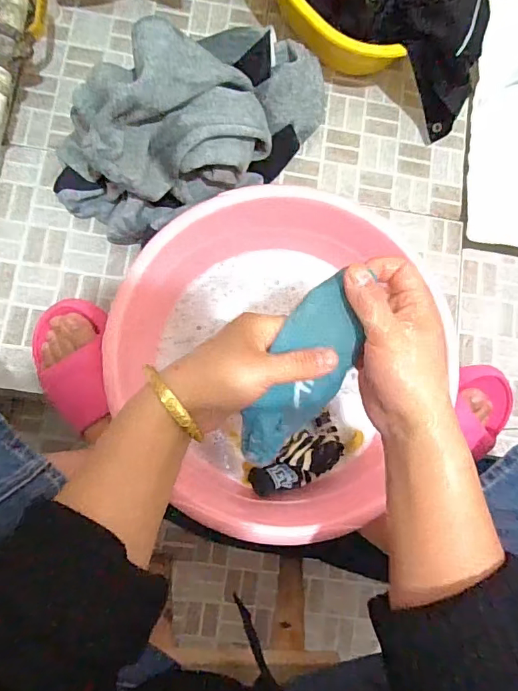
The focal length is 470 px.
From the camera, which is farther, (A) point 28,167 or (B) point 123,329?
(A) point 28,167

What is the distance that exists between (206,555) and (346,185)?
56.4cm

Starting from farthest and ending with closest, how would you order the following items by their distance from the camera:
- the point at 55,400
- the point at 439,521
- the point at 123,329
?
the point at 55,400
the point at 123,329
the point at 439,521

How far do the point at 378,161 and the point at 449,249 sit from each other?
0.484ft

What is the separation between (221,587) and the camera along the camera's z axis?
0.69m

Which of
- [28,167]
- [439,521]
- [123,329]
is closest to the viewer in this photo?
[439,521]

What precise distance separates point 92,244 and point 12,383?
18.9cm

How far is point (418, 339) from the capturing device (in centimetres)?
29.7

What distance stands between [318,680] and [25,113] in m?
0.67

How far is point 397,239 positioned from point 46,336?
17.05 inches

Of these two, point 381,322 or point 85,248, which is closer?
point 381,322

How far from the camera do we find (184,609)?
27.03 inches

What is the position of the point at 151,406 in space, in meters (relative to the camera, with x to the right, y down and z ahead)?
(-0.067, 0.038, 0.294)

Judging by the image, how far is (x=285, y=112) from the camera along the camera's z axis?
0.55m

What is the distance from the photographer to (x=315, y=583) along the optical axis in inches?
28.25

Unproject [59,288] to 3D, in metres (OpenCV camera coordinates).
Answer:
(-0.237, -0.068, 0.556)

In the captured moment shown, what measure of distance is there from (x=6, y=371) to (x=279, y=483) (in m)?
0.34

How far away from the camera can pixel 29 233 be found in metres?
0.56

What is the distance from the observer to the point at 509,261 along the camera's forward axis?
61.1cm

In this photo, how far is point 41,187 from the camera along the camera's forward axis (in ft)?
1.85

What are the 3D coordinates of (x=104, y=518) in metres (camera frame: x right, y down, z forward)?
(-0.090, 0.101, 0.274)

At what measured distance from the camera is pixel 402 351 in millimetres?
295

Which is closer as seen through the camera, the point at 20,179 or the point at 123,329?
the point at 123,329
